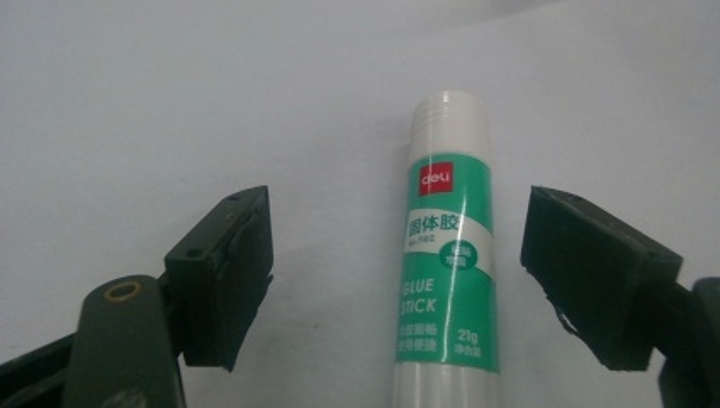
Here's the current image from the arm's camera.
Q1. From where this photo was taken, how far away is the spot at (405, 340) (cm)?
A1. About 9 cm

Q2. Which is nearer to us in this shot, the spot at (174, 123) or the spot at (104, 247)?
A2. The spot at (104, 247)

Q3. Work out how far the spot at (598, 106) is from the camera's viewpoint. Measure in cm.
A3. About 15 cm

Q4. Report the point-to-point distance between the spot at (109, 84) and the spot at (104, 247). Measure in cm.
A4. About 8 cm

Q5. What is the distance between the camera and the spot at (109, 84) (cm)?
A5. About 15 cm

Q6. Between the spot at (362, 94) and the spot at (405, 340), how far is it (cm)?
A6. About 10 cm

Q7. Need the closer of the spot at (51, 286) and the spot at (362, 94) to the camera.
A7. The spot at (51, 286)

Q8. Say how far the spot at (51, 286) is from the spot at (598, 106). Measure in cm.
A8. About 21 cm

